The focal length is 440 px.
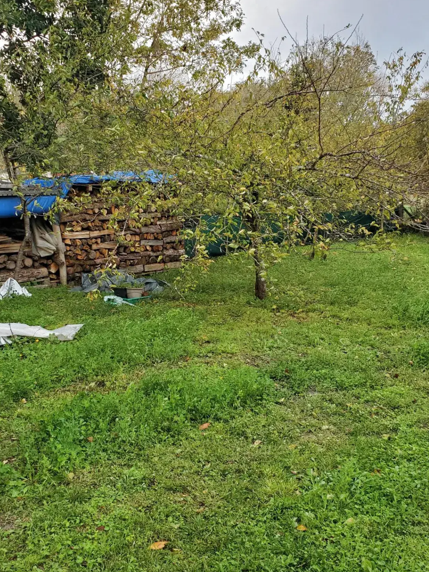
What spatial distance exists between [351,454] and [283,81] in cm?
650

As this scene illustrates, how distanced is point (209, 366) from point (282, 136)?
3.53 m

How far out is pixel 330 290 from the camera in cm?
815

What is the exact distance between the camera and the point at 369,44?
1603 cm

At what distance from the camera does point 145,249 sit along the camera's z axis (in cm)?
1033

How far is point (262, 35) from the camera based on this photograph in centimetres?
575

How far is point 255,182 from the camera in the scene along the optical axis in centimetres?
530

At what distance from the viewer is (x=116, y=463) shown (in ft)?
10.2

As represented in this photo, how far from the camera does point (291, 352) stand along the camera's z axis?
5.14 metres

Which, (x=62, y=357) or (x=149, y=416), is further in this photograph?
(x=62, y=357)

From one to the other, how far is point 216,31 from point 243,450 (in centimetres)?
1215

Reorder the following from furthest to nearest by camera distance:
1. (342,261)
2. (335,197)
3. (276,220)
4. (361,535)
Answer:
(342,261), (335,197), (276,220), (361,535)

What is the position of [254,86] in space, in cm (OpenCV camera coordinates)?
(85, -431, 975)

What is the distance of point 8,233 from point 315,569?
864 centimetres

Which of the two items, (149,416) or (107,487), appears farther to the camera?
(149,416)

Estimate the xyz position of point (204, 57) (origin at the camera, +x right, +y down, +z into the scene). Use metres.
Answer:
(-0.19, -4.20, 8.22)

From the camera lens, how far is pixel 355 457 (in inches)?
124

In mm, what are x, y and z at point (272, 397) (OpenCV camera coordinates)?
(517, 1008, 4038)

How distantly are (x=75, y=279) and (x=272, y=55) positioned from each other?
5.72 m

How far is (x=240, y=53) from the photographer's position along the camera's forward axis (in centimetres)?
704

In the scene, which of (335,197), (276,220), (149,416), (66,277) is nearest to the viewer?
(149,416)

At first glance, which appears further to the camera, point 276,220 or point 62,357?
point 276,220

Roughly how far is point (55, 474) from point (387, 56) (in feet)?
27.9
